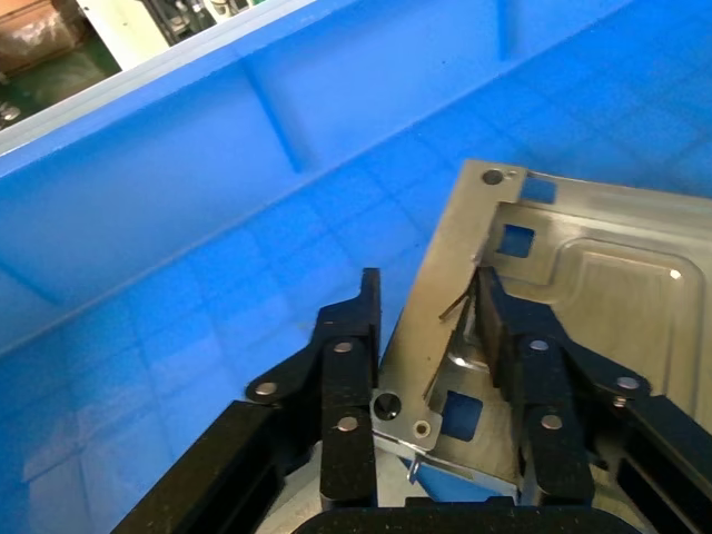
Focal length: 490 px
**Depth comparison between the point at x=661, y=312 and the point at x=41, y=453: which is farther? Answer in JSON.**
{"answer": "point at x=41, y=453"}

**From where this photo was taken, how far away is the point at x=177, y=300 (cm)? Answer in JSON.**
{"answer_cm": 24.2}

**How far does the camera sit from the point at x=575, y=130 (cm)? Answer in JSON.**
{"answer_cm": 23.9}

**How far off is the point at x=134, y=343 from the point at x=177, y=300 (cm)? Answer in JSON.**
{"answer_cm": 2.7}

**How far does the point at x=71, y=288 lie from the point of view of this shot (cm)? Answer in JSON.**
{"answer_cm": 24.3}

